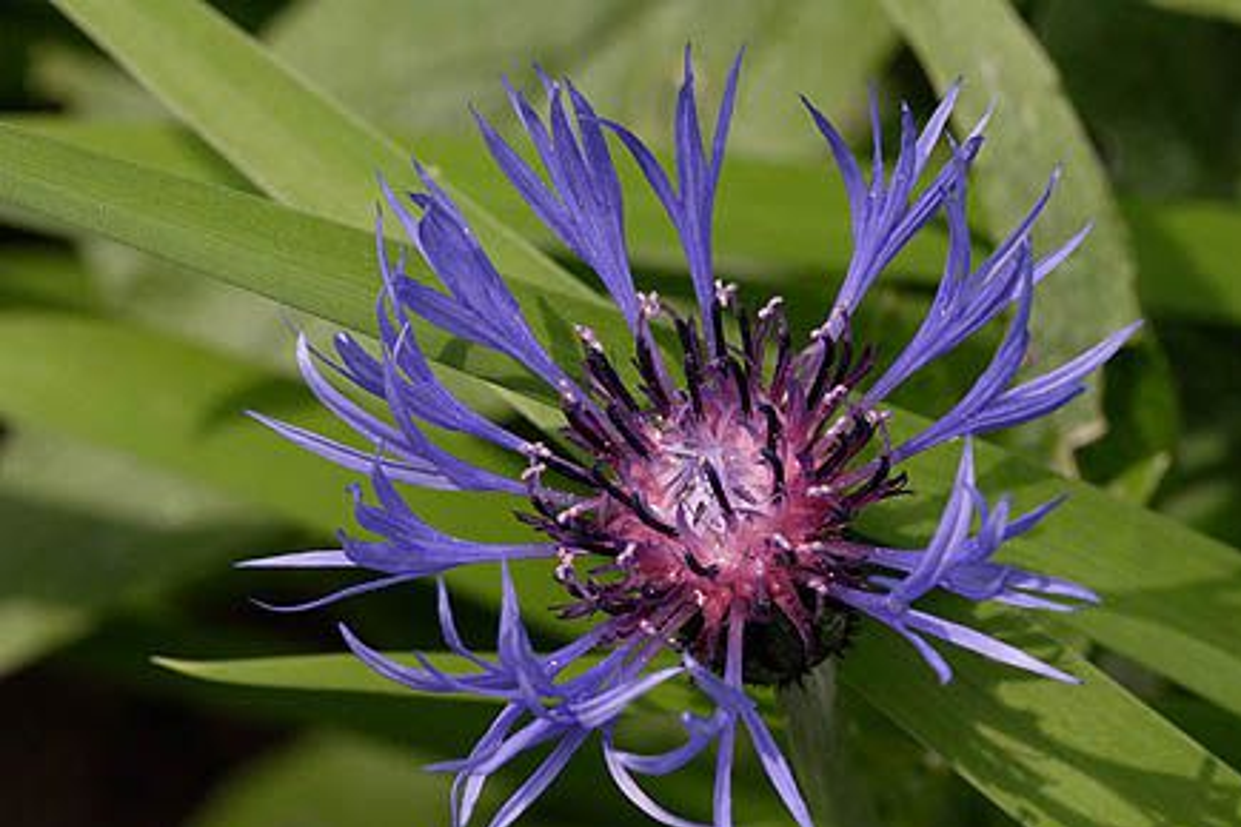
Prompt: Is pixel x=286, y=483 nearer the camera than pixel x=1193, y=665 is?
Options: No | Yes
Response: No

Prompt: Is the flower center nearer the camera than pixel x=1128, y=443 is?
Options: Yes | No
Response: Yes

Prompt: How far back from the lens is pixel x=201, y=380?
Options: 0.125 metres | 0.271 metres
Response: 0.271 metres

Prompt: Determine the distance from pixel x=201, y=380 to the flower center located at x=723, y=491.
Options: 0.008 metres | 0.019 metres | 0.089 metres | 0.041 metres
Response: 0.089 metres

